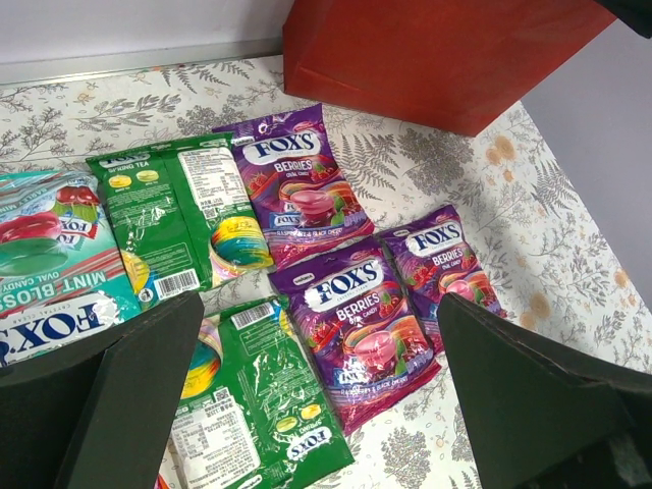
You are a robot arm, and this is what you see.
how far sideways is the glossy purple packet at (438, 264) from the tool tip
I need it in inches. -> right: 5.3 in
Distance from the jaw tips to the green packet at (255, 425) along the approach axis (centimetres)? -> 1.7 cm
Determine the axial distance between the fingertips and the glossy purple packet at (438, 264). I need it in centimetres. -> 20.5 cm
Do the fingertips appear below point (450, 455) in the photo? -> no
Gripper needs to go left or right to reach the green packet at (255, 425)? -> left
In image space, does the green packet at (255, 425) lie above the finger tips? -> no
